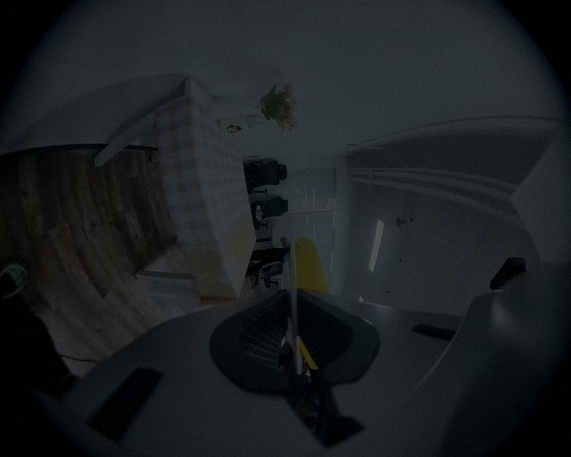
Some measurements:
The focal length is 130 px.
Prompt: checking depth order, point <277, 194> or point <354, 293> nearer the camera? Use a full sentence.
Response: Of point <277, 194> and point <354, 293>, the one in front from the camera's view is point <277, 194>.

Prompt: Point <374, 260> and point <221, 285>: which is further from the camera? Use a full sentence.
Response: Of the two, point <374, 260> and point <221, 285>, the farther is point <374, 260>.

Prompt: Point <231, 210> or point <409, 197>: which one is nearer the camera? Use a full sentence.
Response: Checking point <231, 210> against point <409, 197>, the one with less depth is point <231, 210>.

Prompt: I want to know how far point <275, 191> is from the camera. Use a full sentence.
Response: Measured from the camera, point <275, 191> is 3.13 m away.

